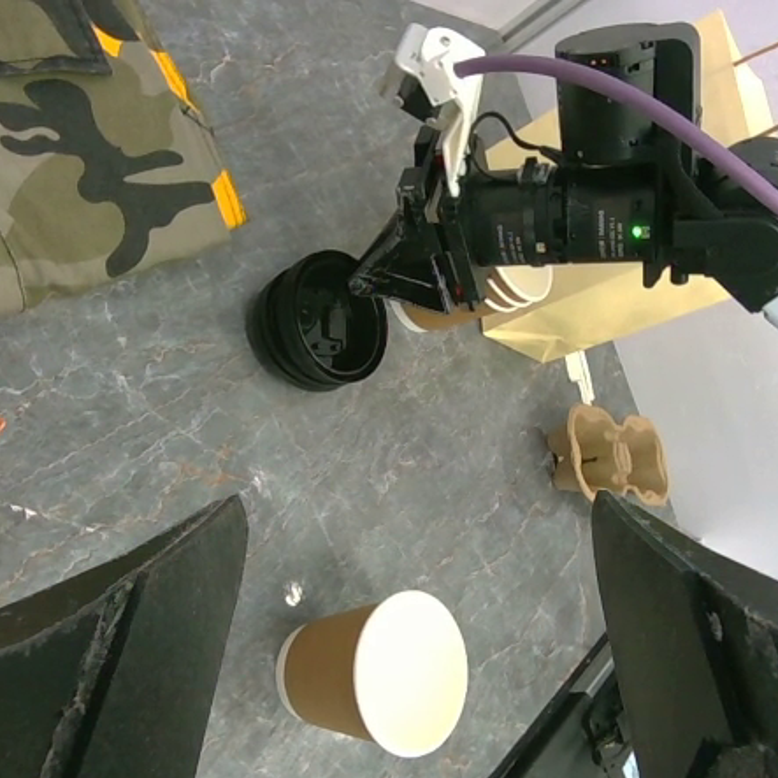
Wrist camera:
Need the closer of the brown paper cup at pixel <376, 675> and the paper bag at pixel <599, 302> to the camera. the brown paper cup
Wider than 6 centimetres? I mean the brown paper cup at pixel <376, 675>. yep
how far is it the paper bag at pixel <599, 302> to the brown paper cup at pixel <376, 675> 40.4 centimetres
